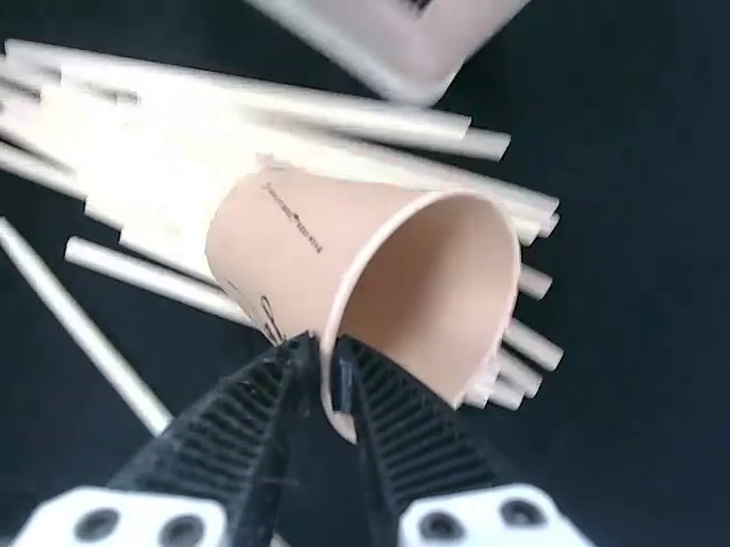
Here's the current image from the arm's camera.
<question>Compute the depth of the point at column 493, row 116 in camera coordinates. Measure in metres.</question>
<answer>0.243 m</answer>
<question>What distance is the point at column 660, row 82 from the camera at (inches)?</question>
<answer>10.2 in</answer>
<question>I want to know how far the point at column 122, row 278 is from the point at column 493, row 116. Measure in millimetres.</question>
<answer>180 mm</answer>
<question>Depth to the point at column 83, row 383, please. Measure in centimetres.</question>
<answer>21.4 cm</answer>
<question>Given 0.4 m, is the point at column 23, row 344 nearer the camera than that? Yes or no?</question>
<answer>yes</answer>
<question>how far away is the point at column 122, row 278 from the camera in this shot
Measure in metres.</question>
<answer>0.215 m</answer>
